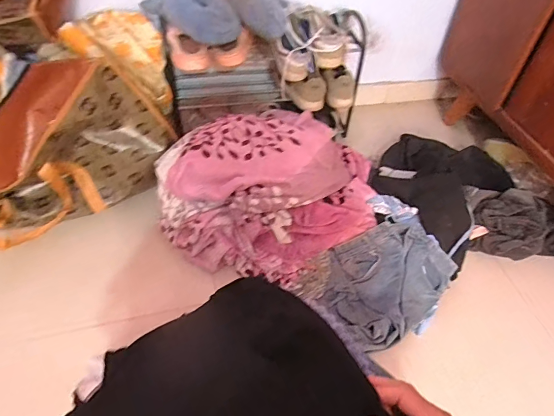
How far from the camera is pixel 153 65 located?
1.07 metres

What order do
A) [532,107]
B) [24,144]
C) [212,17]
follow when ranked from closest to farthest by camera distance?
[24,144] → [212,17] → [532,107]

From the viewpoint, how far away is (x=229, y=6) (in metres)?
1.01

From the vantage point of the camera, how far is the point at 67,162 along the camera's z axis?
1.02 m

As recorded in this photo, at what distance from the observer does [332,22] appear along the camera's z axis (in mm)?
1129

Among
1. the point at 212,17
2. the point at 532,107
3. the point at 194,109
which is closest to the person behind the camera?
the point at 212,17

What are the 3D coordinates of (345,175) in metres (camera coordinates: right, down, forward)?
(0.186, -0.087, 1.040)

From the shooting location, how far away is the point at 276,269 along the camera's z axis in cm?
101.6

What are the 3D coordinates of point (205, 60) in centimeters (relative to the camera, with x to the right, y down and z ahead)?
(-18.1, -37.6, 100.9)

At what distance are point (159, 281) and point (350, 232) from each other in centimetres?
51.2

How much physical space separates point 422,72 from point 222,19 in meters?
1.02

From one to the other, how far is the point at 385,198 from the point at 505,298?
43.0 centimetres

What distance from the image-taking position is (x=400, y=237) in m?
0.99

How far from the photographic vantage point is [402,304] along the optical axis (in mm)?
924

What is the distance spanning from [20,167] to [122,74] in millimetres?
382

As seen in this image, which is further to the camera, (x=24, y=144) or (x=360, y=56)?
(x=360, y=56)

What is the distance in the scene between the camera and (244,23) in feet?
3.38

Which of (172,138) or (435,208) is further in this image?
(435,208)

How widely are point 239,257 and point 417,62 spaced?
1237 millimetres

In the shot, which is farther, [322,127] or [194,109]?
[194,109]

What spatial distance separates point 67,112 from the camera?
885 millimetres

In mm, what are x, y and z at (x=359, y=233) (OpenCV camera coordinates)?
(220, 69, 1023)

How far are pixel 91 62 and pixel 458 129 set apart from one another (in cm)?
130.0
